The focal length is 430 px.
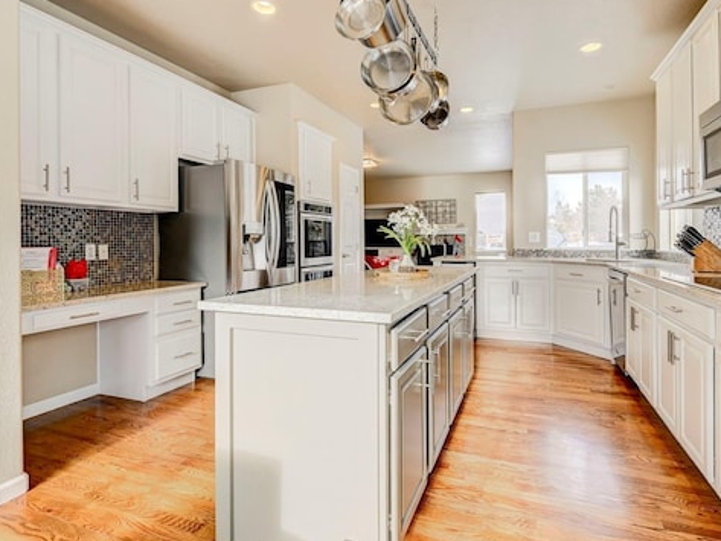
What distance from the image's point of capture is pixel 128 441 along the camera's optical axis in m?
2.52

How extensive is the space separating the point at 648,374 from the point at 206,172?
3.37m

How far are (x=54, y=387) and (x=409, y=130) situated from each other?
4.92 metres

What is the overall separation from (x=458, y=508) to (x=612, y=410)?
5.18 feet

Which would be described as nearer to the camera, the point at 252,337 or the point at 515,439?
the point at 252,337

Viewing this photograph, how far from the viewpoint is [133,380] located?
3.16 metres

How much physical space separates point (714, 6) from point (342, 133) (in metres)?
3.71

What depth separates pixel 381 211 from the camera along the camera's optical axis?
33.2ft

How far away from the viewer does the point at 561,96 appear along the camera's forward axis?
14.8ft

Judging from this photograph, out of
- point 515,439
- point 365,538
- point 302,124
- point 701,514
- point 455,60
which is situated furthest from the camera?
point 302,124

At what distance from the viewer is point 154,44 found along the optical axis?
3463 mm

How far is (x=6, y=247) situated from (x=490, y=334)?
432 cm

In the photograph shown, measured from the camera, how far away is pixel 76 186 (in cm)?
271

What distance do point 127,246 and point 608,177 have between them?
496cm

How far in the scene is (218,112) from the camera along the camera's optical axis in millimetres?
3810

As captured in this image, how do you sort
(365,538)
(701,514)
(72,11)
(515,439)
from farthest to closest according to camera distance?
(72,11) → (515,439) → (701,514) → (365,538)

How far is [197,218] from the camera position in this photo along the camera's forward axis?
3463mm

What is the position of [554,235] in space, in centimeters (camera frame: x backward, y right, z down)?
(-501, 230, -42)

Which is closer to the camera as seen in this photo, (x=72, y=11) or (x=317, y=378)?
(x=317, y=378)

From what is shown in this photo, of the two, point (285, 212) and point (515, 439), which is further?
point (285, 212)

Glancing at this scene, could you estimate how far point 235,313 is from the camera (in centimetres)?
154

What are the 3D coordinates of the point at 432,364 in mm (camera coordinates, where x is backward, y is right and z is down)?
(-1853, 313, 405)

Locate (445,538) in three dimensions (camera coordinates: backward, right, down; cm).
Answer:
(-161, 32, 100)
